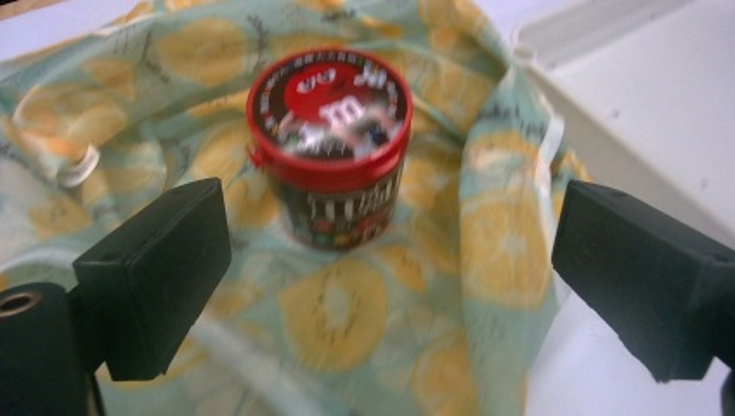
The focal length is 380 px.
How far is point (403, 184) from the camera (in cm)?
21.2
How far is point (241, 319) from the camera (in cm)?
14.5
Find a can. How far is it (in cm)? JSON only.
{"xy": [330, 137], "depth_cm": 13.3}
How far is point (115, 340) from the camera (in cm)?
6.4
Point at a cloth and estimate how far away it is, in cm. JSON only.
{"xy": [347, 319], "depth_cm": 14.8}
